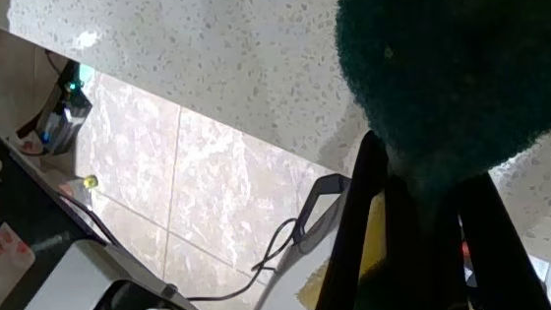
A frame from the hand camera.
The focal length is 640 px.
depth of the sponge at pixel (501, 0)
[cm]
9.2 cm
Is the distance from the camera to the spot at pixel (454, 12) greater than the distance to the spot at pixel (319, 124)? Write 1 for yes and 0 for no.
0
Is the camera more than 20 cm away from the spot at pixel (239, 65)? Write 1 for yes and 0 for no.
1
Find the depth of the spot at pixel (192, 48). [cm]
39.5 cm
